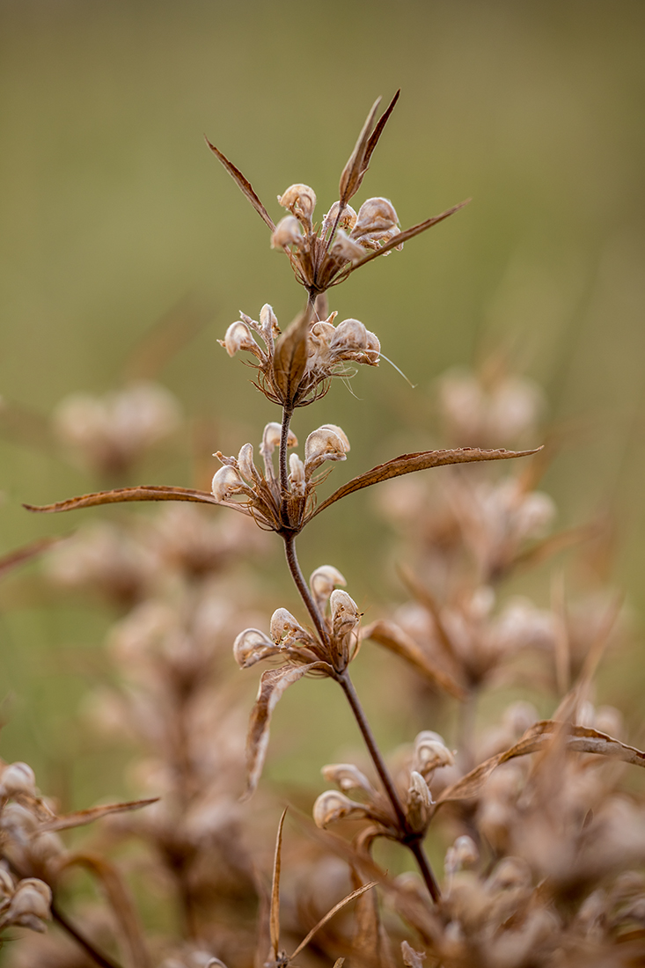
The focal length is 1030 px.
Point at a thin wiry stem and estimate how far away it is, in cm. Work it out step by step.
Location: (364, 726)
Edge pixels: (286, 538), (436, 900)
Size in the image = sqrt((436 - 286)^2 + (900 - 538)^2) = 392 px
Physical size ≈ 7.8 cm
Distance from the camera = focal length * physical size / size in the image = 1030 * 7.8 / 392 = 20.5 cm
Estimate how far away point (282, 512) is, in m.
0.202
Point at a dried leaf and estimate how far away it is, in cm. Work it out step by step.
Location: (417, 465)
Edge pixels: (309, 515), (539, 447)
Size in the image = sqrt((539 - 309)^2 + (515 - 447)^2) = 240 px
Physical size ≈ 4.5 cm
Distance from the camera = focal length * physical size / size in the image = 1030 * 4.5 / 240 = 19.3 cm
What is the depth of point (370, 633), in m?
0.215
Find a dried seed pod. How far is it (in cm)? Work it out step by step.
Location: (419, 803)
Edge pixels: (414, 770), (420, 832)
Size in the image = sqrt((420 - 414)^2 + (832 - 770)^2) = 62 px
Physical size ≈ 1.3 cm
Distance from the camera = focal length * physical size / size in the image = 1030 * 1.3 / 62 = 21.6 cm
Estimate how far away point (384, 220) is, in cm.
19.5
